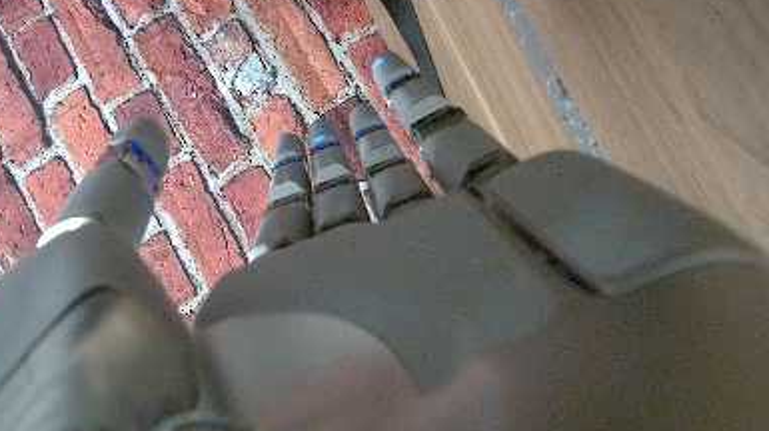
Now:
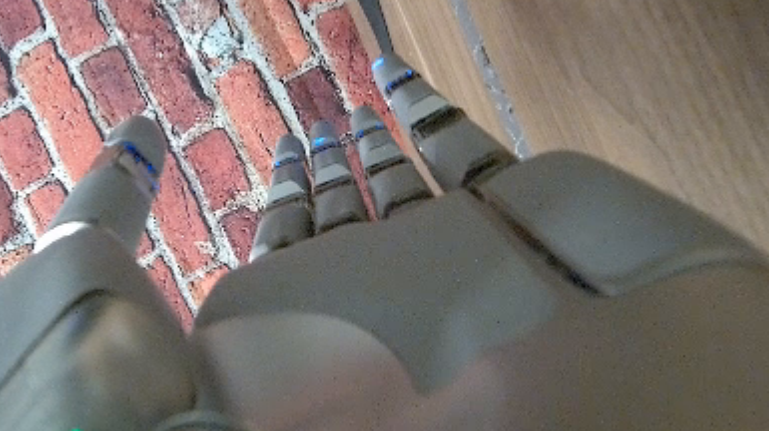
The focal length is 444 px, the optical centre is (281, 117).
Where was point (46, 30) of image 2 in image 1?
[79, 78]
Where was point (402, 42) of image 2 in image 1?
[449, 70]
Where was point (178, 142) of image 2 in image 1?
[216, 182]
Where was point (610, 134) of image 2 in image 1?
[734, 174]
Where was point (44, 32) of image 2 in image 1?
[77, 80]
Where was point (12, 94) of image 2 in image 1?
[48, 144]
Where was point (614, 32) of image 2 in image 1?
[744, 69]
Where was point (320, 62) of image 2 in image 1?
[356, 92]
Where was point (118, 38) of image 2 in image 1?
[151, 81]
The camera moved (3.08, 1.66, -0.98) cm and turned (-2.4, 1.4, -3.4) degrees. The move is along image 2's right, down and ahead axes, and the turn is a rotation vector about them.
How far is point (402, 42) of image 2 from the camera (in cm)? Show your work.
Same point in image 1: (449, 70)
Lens distortion: small
Without the rotation = (449, 70) rotated by (2.4, -1.4, 3.4) degrees = (441, 61)
Shift in x = 441 - 402 = 39 px
Pixels from centre = 441 - 281 = 160 px
Depth = (focal length × move right - pixels from centre × move ahead) / shift = (444 × 3.08 - 160 × (-0.98)) / 39 = (1367.52 - (-156.8)) / 39 = 1524.32 / 39 = 39.1 cm
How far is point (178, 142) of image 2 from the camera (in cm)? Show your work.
Same point in image 1: (216, 182)
Lens distortion: small
Without the rotation = (216, 182) rotated by (2.4, -1.4, 3.4) degrees = (202, 159)
Shift in x = 202 - 178 = 24 px
Pixels from centre = 202 - 281 = -79 px
Depth = (focal length × move right - pixels from centre × move ahead) / shift = (444 × 3.08 - (-79) × (-0.98)) / 24 = (1367.52 - 77.42) / 24 = 1290.1 / 24 = 53.8 cm
